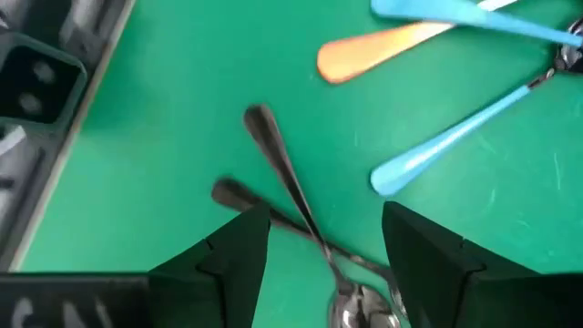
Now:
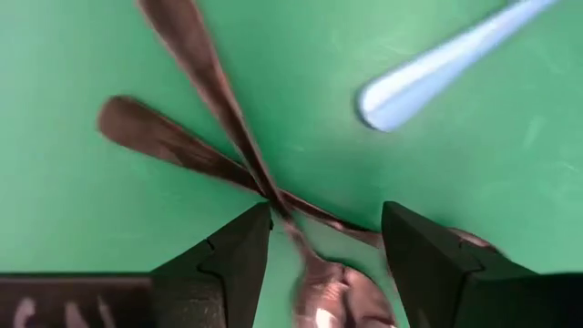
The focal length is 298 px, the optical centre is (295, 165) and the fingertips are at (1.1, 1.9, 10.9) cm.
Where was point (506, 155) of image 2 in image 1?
[476, 214]
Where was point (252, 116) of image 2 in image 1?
[307, 190]
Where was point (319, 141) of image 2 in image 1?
[345, 203]
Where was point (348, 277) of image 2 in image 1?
[362, 290]
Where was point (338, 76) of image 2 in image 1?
[358, 162]
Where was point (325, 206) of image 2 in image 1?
[353, 249]
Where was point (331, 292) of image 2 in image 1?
[352, 300]
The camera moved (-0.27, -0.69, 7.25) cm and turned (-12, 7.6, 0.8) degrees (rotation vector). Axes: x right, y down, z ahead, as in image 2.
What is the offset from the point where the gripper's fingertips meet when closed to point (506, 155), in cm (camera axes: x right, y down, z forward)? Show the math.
In image 1: (476, 214)
Lens distortion: small
With the camera's turn undone = (476, 214) rotated by (12, -7.6, -0.8) degrees = (424, 148)
Disparity in x = 424 - 506 = -82 px
Pixels from centre = 424 - 295 = 129 px
Depth = (focal length × move right - pixels from centre × move ahead) / disparity = (298 × (-0.27) - 129 × 7.25) / (-82) = (-80.46 - 935.25) / (-82) = -1015.71 / (-82) = 12.4 cm
Right of the camera = (x - centre x) × depth / focal length = (506 - 295) × 12.4 / 298 = 8.8 cm
Down from the camera = (y - centre y) × depth / focal length = (155 - 165) × 12.4 / 298 = -0.4 cm
From the fingertips = (right, down, depth) - fingertips = (8.8, -0.4, 12.4) - (1.1, 1.9, 10.9) = (7.7, -2.3, 1.5) cm
Between the fingers? no
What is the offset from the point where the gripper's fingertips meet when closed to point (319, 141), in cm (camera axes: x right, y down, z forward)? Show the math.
In image 1: (345, 203)
Lens distortion: small
With the camera's turn undone = (345, 203) rotated by (12, -7.6, -0.8) degrees = (305, 140)
Disparity in x = 305 - 319 = -14 px
Pixels from centre = 305 - 295 = 10 px
Depth = (focal length × move right - pixels from centre × move ahead) / disparity = (298 × (-0.27) - 10 × 7.25) / (-14) = (-80.46 - 72.5) / (-14) = -152.96 / (-14) = 10.9 cm
Right of the camera = (x - centre x) × depth / focal length = (319 - 295) × 10.9 / 298 = 0.9 cm
Down from the camera = (y - centre y) × depth / focal length = (141 - 165) × 10.9 / 298 = -0.9 cm
From the fingertips = (right, down, depth) - fingertips = (0.9, -0.9, 10.9) - (1.1, 1.9, 10.9) = (-0.2, -2.8, 0.0) cm
Between the fingers? no
